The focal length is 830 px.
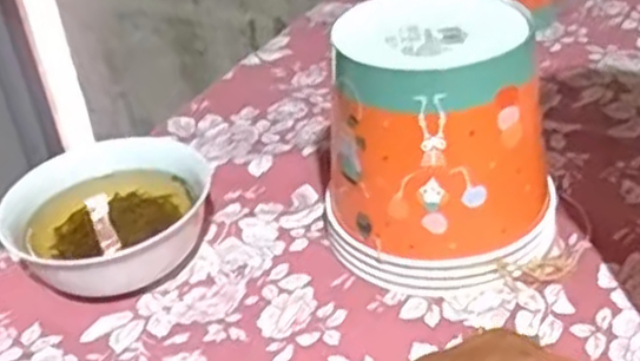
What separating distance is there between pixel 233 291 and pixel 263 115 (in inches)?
9.56

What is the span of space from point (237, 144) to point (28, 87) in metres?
0.843

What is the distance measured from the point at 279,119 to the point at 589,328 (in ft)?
1.175

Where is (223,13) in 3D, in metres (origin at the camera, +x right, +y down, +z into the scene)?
(-0.145, -0.250, 1.240)

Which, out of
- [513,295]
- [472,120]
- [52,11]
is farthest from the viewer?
[52,11]

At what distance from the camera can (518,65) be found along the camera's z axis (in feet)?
1.635

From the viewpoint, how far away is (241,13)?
122.6cm

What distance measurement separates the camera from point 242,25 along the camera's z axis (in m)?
1.238

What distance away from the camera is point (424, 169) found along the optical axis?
0.511 meters

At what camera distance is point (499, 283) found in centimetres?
55.5

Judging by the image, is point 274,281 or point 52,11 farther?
point 52,11

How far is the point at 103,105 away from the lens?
4.771 ft

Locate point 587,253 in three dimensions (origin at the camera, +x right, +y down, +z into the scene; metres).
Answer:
(0.183, 0.050, 0.565)

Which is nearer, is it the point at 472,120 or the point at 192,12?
the point at 472,120

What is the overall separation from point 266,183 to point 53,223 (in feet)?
0.567

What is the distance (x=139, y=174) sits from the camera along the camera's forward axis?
0.631m

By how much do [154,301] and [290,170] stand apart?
174mm

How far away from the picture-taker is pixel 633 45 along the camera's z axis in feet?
2.697

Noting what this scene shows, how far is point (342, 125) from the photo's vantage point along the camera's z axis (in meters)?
0.541

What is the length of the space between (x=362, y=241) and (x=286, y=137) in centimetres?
20.2

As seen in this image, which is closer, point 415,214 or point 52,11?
point 415,214

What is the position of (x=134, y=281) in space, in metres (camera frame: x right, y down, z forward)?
(-0.126, 0.069, 0.565)

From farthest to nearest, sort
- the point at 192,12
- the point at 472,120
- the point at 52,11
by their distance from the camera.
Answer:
1. the point at 52,11
2. the point at 192,12
3. the point at 472,120
